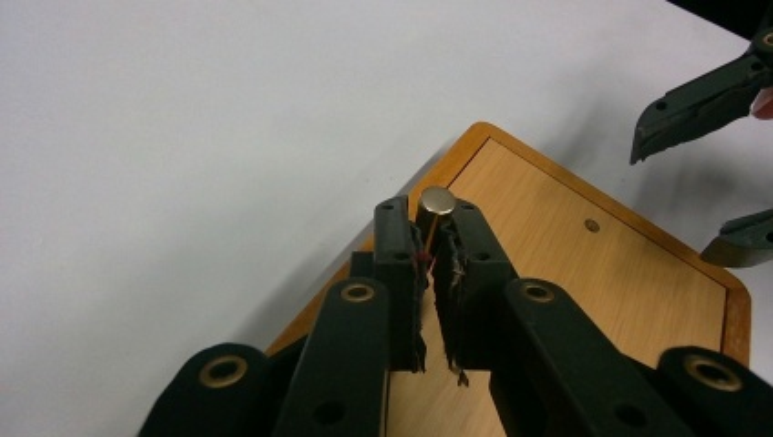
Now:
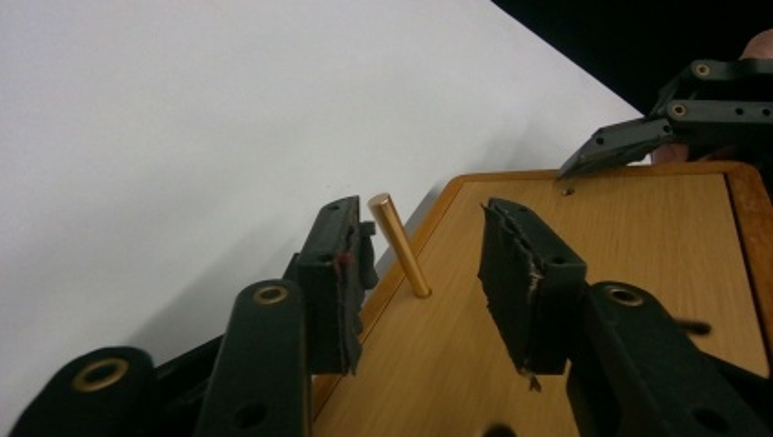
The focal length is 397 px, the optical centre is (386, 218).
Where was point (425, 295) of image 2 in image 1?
moved
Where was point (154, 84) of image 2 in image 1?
[179, 87]
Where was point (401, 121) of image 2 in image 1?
[458, 101]
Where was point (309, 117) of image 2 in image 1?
[346, 107]
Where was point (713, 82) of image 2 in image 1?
moved
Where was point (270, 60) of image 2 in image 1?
[306, 50]
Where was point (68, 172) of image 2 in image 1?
[84, 186]
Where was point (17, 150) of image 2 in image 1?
[38, 166]
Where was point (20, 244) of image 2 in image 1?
[29, 265]
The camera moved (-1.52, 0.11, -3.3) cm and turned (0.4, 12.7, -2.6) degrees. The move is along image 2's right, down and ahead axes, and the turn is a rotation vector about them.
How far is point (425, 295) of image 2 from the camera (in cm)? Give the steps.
Match in image 1: it moved, so can't triangulate
Depth ≈ 14.2 cm
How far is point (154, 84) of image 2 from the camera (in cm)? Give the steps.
Match in image 1: (179, 87)
Lens distortion: small
With the camera's turn undone = (179, 87) rotated by (-0.4, -12.7, 2.6) degrees = (59, 57)
Parallax in x = 59 - 154 = -95 px
Pixels from centre = 59 - 386 = -327 px
Depth = (focal length * move right - pixels from centre * move ahead) / parallax = (397 * (-1.52) - (-327) * (-3.3)) / (-95) = (-603.44 - 1079.1) / (-95) = -1682.54 / (-95) = 17.7 cm
